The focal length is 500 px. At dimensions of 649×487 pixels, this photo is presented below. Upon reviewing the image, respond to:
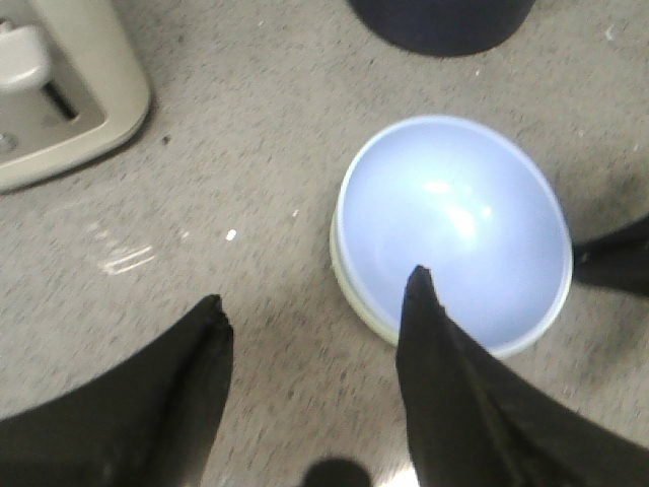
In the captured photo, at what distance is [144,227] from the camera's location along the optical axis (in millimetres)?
336

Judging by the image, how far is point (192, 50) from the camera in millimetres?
395

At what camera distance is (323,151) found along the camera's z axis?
0.363 meters

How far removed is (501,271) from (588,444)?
246 millimetres

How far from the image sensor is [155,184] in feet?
1.143

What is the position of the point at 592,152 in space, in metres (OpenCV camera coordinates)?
(0.195, -0.050, 0.366)

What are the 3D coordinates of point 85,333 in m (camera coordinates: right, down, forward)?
(-0.147, 0.069, 0.307)

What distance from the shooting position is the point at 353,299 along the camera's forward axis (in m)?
0.260

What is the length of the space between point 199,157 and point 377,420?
8.37 inches

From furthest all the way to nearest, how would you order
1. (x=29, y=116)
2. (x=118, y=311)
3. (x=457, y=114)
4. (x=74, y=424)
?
(x=457, y=114) > (x=118, y=311) > (x=29, y=116) > (x=74, y=424)

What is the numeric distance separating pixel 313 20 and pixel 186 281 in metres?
0.237

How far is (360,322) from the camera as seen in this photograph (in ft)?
1.034

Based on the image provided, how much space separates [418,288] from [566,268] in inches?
7.35

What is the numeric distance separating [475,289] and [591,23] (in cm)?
26.7

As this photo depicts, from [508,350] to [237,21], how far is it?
0.321 meters

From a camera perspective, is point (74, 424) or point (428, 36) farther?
point (428, 36)

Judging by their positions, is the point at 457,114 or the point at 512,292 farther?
the point at 457,114

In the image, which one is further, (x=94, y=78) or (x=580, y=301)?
(x=580, y=301)

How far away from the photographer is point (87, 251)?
1.077 ft

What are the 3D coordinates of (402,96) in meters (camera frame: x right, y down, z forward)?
(0.059, -0.095, 0.383)

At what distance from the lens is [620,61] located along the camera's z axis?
40.1 cm

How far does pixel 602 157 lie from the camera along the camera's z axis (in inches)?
14.37

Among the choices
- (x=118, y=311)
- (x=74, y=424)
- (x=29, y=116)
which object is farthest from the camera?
(x=118, y=311)
